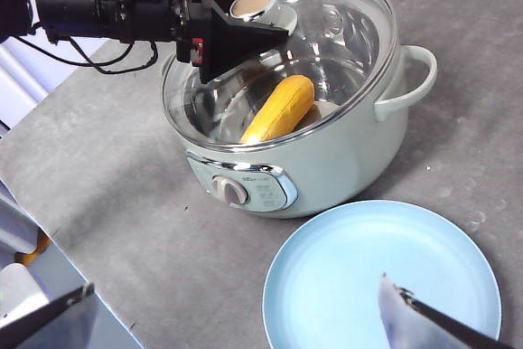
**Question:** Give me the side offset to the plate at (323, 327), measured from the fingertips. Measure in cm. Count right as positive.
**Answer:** 7.7

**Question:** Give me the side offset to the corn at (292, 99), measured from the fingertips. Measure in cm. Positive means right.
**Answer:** 5.6

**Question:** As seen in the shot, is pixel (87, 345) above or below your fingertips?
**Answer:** below

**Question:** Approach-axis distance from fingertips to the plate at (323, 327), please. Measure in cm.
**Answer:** 20.2

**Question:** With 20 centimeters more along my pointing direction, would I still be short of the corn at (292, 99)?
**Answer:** yes

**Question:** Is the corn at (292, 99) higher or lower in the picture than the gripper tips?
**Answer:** higher

